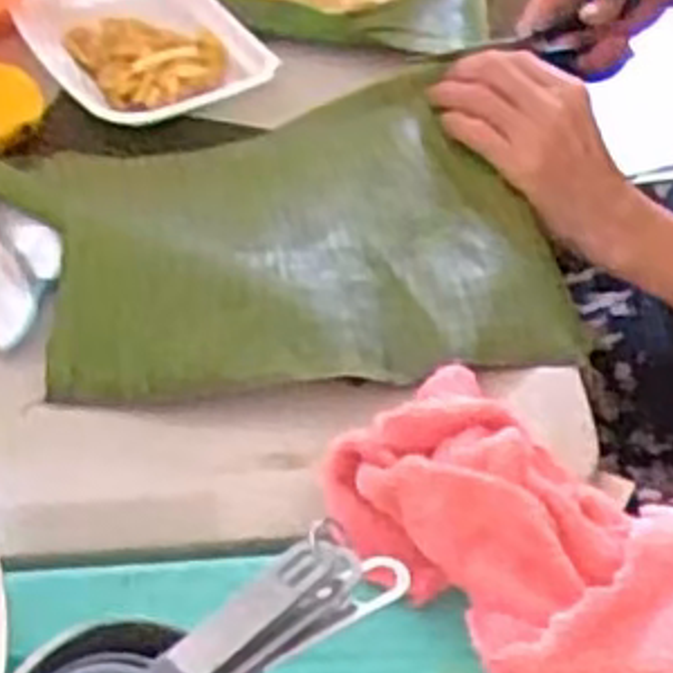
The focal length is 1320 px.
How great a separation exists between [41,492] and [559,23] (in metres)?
0.458

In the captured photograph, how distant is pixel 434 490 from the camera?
514 millimetres

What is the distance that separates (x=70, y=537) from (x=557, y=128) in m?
0.349

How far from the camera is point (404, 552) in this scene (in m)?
0.533

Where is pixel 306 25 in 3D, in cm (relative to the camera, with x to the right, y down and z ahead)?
(-1.9, -19.8, 83.6)

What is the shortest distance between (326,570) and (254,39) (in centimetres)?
41.3

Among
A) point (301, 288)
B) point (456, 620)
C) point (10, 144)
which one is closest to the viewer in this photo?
point (456, 620)

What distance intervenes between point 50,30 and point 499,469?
52.1cm

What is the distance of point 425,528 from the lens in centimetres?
51.5

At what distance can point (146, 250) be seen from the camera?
25.96 inches

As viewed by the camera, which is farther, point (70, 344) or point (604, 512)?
point (70, 344)

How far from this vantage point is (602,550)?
0.508 metres

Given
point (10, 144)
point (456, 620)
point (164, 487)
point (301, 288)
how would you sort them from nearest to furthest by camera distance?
1. point (456, 620)
2. point (164, 487)
3. point (301, 288)
4. point (10, 144)

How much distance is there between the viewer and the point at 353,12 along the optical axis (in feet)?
2.825

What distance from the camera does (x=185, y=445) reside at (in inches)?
23.60

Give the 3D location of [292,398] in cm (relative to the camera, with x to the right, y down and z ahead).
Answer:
(-2.0, 2.8, 60.4)

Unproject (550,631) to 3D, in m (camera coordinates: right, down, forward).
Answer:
(0.077, 0.107, 0.480)

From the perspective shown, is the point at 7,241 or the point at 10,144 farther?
the point at 10,144

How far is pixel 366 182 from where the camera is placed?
0.728 m

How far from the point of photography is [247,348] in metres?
0.611

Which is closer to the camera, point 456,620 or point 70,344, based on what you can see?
point 456,620

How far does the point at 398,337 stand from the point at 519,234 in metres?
0.109

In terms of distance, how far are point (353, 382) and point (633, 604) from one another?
172 mm
